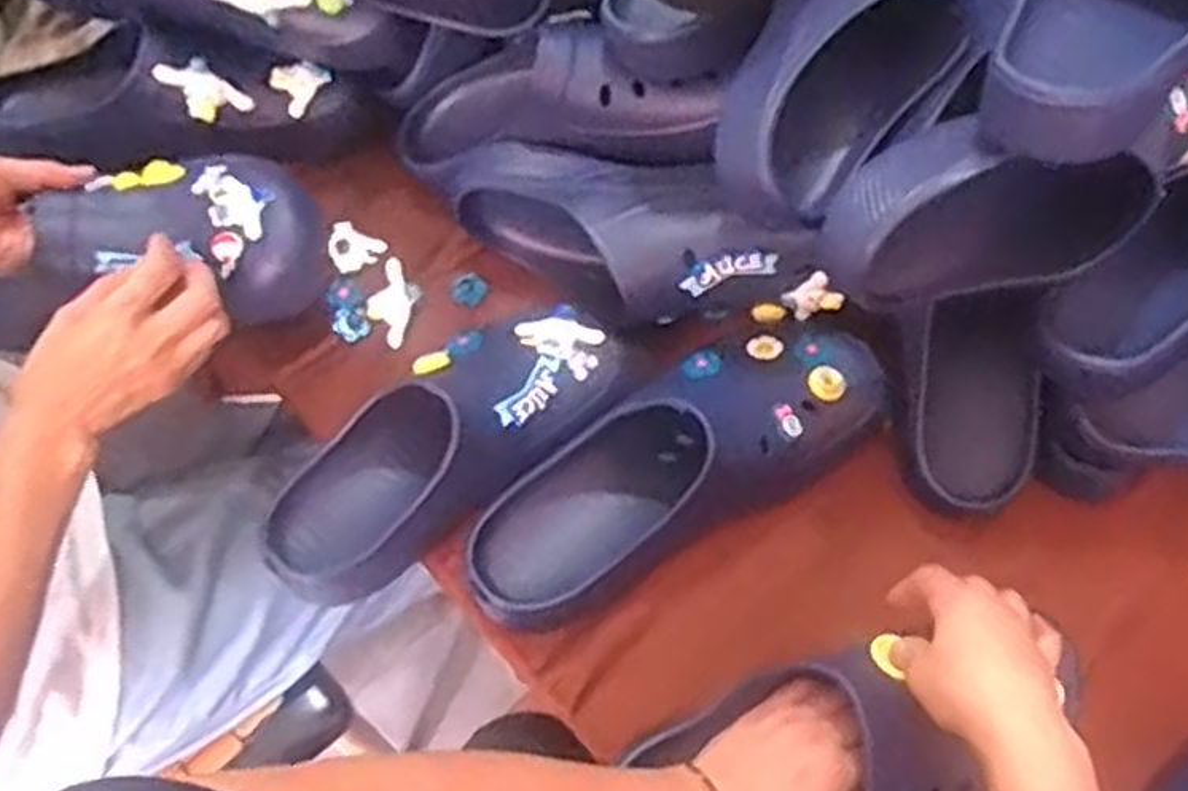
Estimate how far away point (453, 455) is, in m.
0.638
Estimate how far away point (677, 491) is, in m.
0.631
